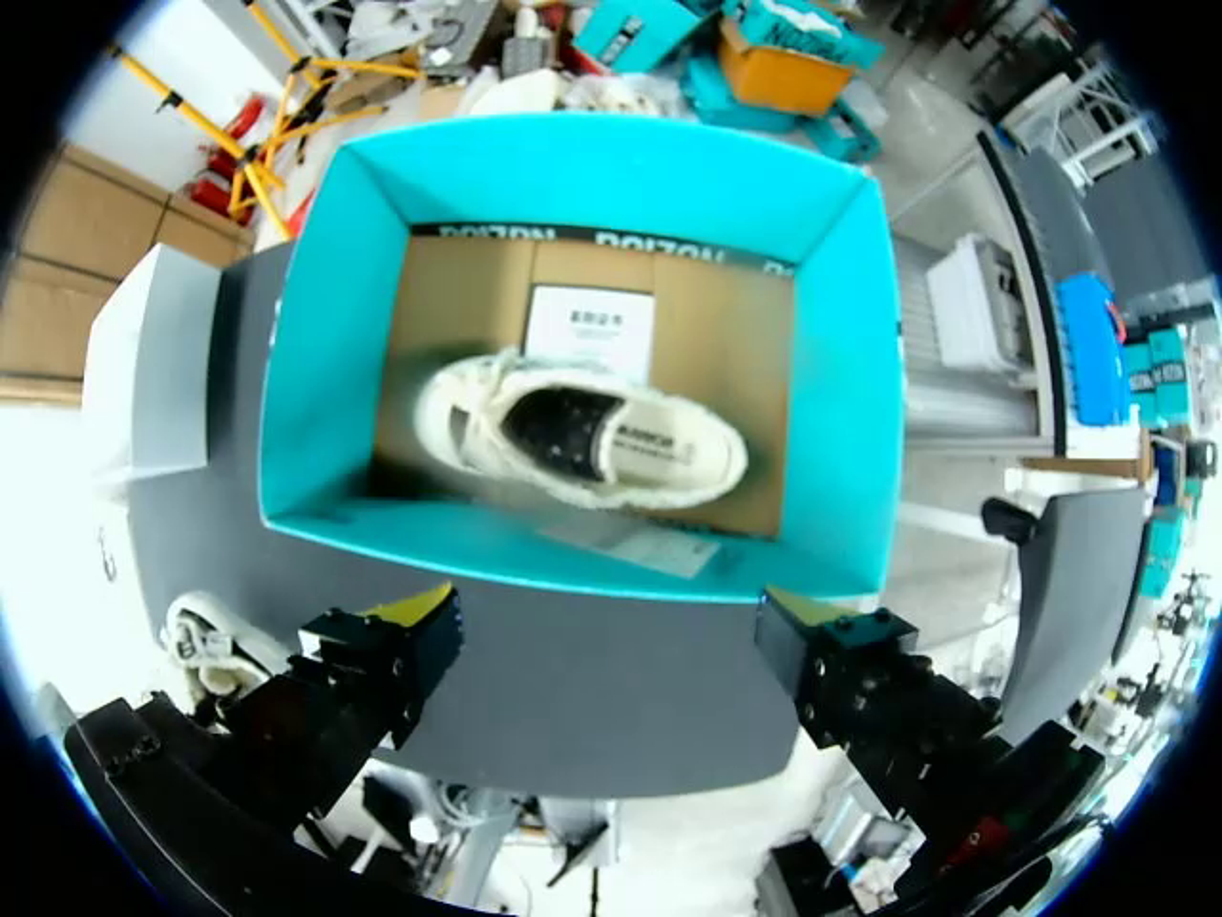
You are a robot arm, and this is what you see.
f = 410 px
Operator: Sorting the shoe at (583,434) and the teal cardboard shoebox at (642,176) by pixel row counted from the top, smallest first, which ends up first in the list: the shoe or the teal cardboard shoebox?
Robot: The teal cardboard shoebox.
Operator: Ranked by vertical place in the image, with rank 1 nearest the top edge, which of the teal cardboard shoebox or the shoe has the higher-numbered rank?
Robot: The shoe.
